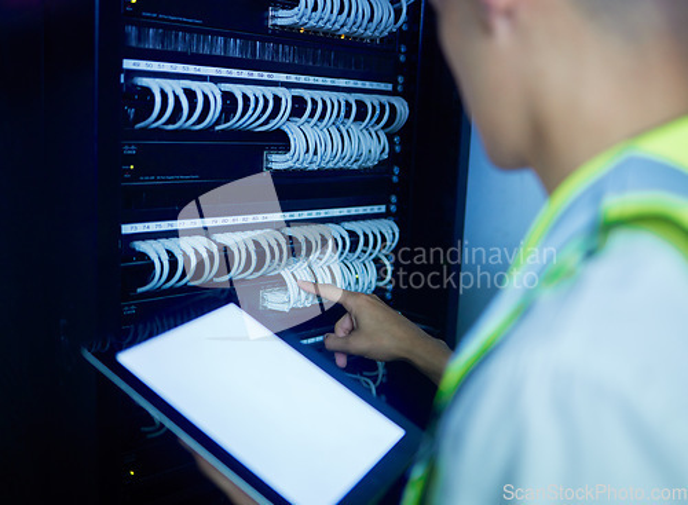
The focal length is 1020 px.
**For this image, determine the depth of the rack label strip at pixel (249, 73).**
Around 1.57 m.

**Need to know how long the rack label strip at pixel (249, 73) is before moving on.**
Around 0.40 m.

